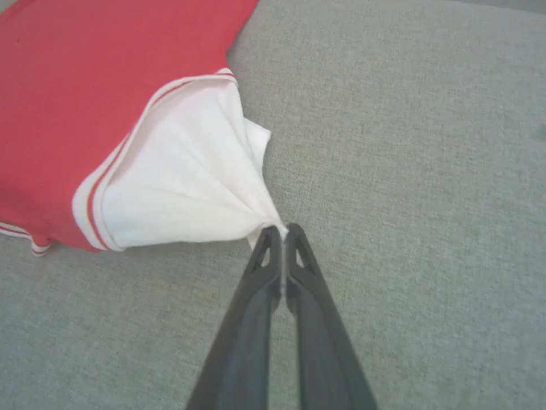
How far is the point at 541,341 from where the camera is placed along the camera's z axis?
142 millimetres

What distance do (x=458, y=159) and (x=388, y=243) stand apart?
0.251ft

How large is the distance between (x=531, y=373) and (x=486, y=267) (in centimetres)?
5.6

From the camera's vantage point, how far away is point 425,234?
6.48 inches

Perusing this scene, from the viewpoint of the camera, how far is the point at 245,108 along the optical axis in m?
0.212

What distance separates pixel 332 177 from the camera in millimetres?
182

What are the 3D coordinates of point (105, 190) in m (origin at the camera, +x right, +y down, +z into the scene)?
(-0.095, -0.008, 0.159)

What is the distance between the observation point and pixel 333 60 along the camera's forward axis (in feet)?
0.738

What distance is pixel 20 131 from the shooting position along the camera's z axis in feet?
0.724

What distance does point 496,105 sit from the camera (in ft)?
0.640

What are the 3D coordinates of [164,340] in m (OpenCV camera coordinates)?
(-0.062, 0.078, 0.160)

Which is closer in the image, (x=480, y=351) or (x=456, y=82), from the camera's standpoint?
(x=480, y=351)

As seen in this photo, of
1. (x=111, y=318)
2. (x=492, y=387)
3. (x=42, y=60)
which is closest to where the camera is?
(x=492, y=387)

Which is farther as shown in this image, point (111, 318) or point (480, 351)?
point (111, 318)

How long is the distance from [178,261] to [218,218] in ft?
0.186

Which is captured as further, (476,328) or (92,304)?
(92,304)

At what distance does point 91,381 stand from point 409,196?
0.219 metres

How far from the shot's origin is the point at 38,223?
0.183 meters

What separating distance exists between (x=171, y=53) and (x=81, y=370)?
0.782 ft

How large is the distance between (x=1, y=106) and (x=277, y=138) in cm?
25.0

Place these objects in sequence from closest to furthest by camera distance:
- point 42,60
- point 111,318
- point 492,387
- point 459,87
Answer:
point 492,387
point 111,318
point 459,87
point 42,60

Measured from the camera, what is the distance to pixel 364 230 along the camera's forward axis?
16.8cm

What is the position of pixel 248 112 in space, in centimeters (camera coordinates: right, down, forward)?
(-1.8, -6.9, 21.1)
